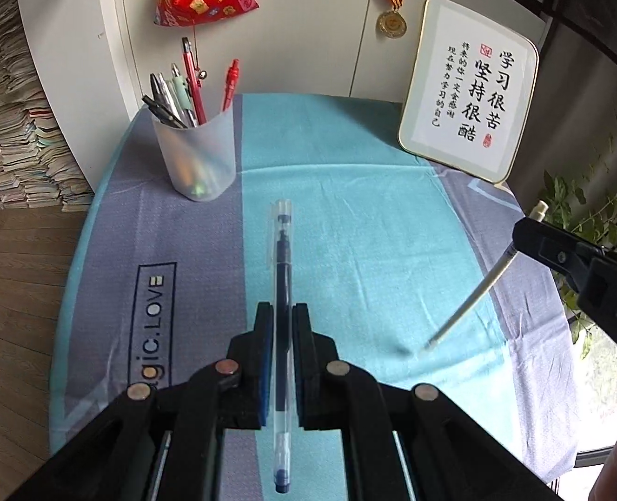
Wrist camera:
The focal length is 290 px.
[INFO] farthest of the point at (330, 166) and the frosted translucent plastic cup seen at (196, 155): The point at (330, 166).
[INFO] the point at (467, 253) camera depth: 29.2 centimeters.
[INFO] the point at (522, 178) range from camera: 71.9 centimeters.
